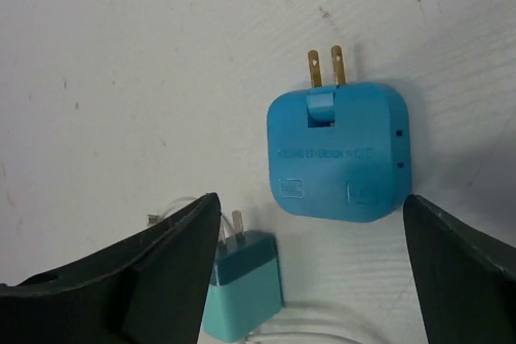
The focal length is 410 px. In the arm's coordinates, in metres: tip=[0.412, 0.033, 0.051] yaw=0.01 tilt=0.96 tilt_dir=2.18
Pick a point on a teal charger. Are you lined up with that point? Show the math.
Teal charger: pixel (243, 289)
Spot straight below the gripper: (346, 193)
Gap right in the picture: about -0.055 m
Gap up in the picture: about -0.055 m
Picture right, in the arm's axes = (cos(yaw), sin(yaw)) = (cos(0.01), sin(0.01)) = (1.000, 0.010)
Picture up, in the arm's axes = (-sin(yaw), cos(yaw)) = (-0.010, 1.000)
Move = gap right * picture right + gap up * picture up = -0.055 * (1.000, 0.010) + (-0.055) * (-0.010, 1.000) = (-0.054, -0.056) m
Target = tip + move = (0.412, 0.033) + (-0.054, -0.056) = (0.358, -0.023) m
Distance to move = sqrt((-0.054)^2 + (-0.056)^2) = 0.078 m
Lined up (within 0.02 m)? 0.078 >= 0.02, so no
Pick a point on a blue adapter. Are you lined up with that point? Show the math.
Blue adapter: pixel (338, 150)
Spot straight below the gripper: (346, 193)
Gap right in the picture: about -0.004 m
Gap up in the picture: about 0.017 m
Picture right, in the arm's axes = (cos(yaw), sin(yaw)) = (cos(0.01), sin(0.01)) = (1.000, 0.010)
Picture up, in the arm's axes = (-sin(yaw), cos(yaw)) = (-0.010, 1.000)
Move = gap right * picture right + gap up * picture up = -0.004 * (1.000, 0.010) + 0.017 * (-0.010, 1.000) = (-0.004, 0.017) m
Target = tip + move = (0.412, 0.033) + (-0.004, 0.017) = (0.408, 0.050) m
Distance to move = sqrt((-0.004)^2 + 0.017^2) = 0.017 m
Lined up (within 0.02 m)? 0.017 < 0.02, so yes
